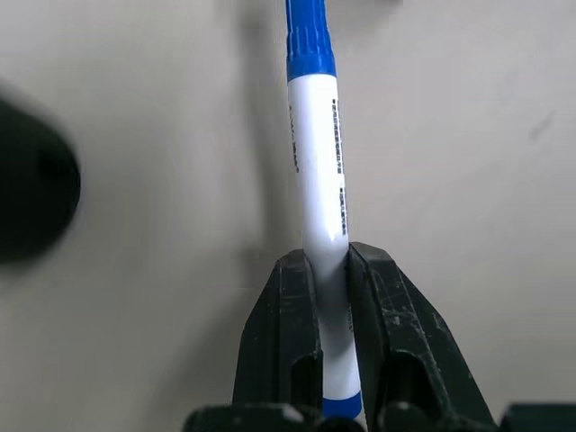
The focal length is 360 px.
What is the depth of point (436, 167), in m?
0.12
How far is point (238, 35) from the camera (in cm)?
11.9
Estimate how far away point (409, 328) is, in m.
0.07
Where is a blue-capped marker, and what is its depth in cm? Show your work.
Pixel: (312, 87)
Edge pixels: (303, 210), (346, 207)
Size in the image = √((346 − 303)² + (210 − 207)²) = 43 px
Physical size ≈ 1.1 cm
Depth = focal length × physical size / size in the image = 360 × 1.1 / 43 = 9.2 cm
